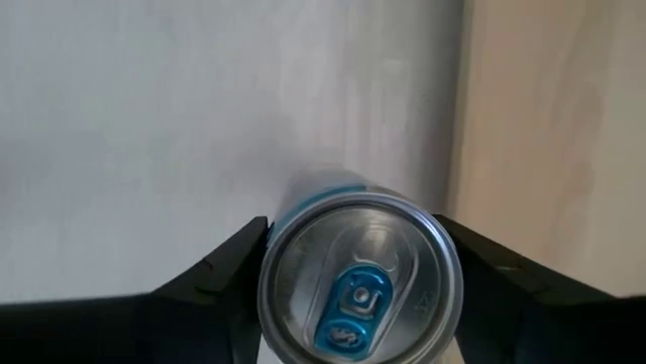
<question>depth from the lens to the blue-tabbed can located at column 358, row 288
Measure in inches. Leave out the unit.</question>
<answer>3.1</answer>
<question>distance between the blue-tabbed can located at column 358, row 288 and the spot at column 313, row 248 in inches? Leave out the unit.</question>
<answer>0.6</answer>
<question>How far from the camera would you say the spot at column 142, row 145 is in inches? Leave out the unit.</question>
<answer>9.0</answer>
